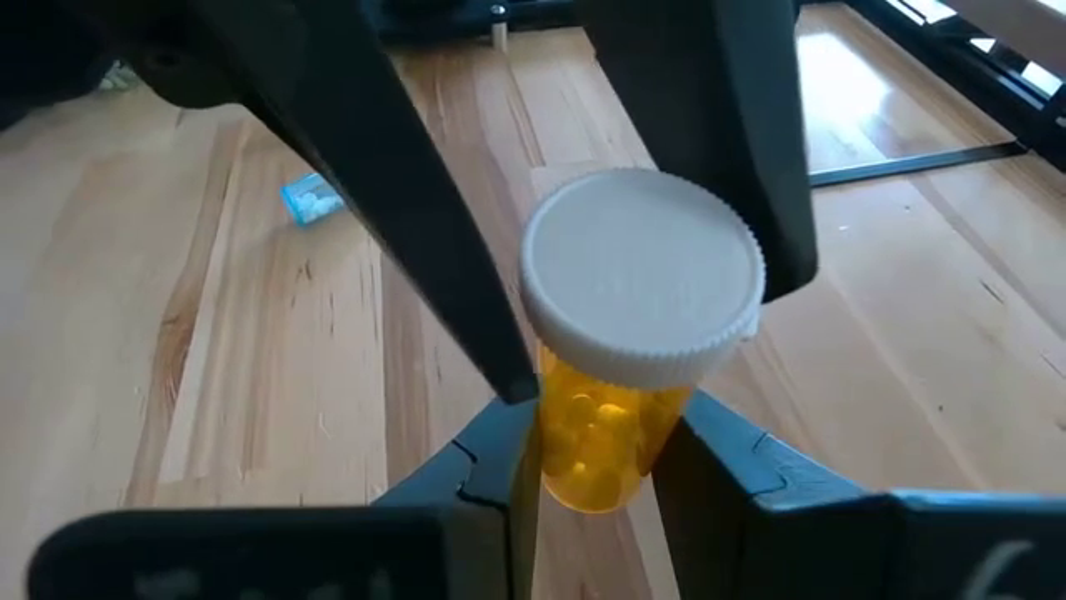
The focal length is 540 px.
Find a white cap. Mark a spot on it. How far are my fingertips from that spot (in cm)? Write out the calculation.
Where the fingertips would meet: at (596, 392), depth ≈ 10.9 cm
White cap: at (642, 257), depth ≈ 6.0 cm
Forward = object depth − fingertip depth = 6.0 − 10.9 = -4.9 cm
Right of the fingertips ≈ 0.0 cm
Down from the fingertips ≈ -2.3 cm
Distance = √(forward² + right² + down²) = √((-4.9)² + 0.0² + (-2.3)²) = 5.4 cm
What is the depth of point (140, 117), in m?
0.355
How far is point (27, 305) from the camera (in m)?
0.258
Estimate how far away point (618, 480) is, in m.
0.090
